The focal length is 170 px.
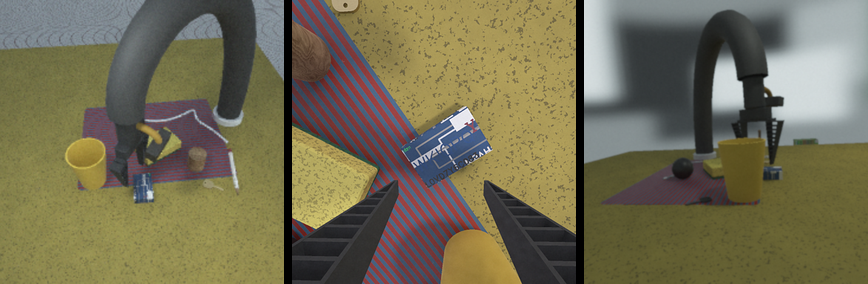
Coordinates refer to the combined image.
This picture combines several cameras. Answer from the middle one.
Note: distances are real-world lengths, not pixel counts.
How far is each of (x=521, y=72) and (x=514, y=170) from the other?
9.8 cm

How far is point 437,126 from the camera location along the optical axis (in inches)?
5.85

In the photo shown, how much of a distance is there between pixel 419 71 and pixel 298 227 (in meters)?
0.225

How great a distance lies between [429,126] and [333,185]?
4.08 inches

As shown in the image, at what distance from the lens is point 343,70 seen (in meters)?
0.163

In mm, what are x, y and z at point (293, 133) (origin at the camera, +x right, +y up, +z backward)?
(-129, 8, -154)

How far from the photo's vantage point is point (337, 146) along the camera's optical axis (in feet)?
0.568

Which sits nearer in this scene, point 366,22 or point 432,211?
point 366,22

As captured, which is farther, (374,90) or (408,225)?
(408,225)

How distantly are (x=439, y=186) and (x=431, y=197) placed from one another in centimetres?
1.5

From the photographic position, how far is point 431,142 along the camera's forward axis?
151 millimetres

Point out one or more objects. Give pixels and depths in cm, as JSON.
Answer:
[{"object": "box", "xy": [447, 147], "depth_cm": 15.2}, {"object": "sponge", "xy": [326, 178], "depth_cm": 15.0}]

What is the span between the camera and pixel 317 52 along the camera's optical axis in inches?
5.66

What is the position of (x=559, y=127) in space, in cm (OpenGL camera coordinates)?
(12.5, 1.4, -16.6)

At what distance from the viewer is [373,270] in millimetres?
203

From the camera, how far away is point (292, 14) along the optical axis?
0.156 m

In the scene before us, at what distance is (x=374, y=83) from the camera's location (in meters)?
0.164
